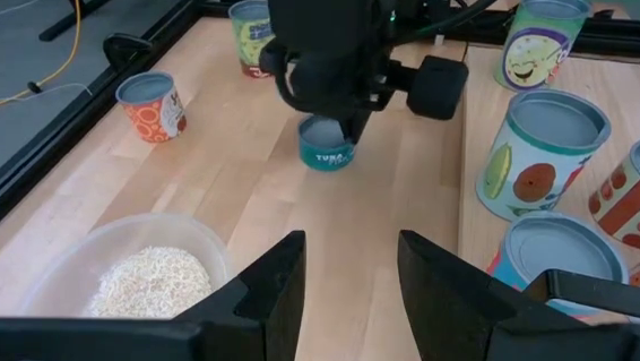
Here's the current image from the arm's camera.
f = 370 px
How far are the table at (330,216) and the spot at (624,282) from each other? Give it in centimetres.
Answer: 23 cm
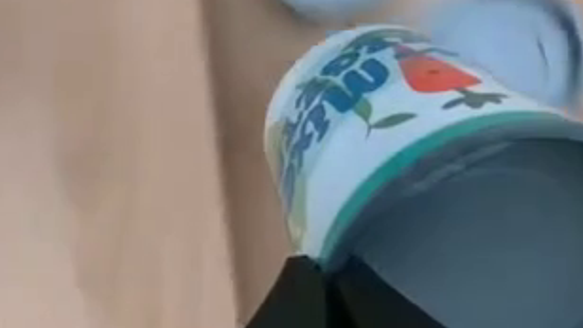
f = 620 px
How far are the spot at (19,137) and the teal-and-white can at (474,228) from each other? Give it in centimetres.
Answer: 22 cm
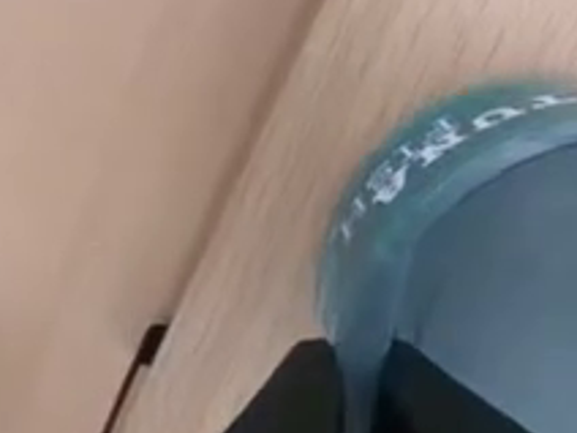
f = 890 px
How far are the spot at (390,309) and the spot at (254,270) from each other? Give it in centimetres.
Answer: 4 cm
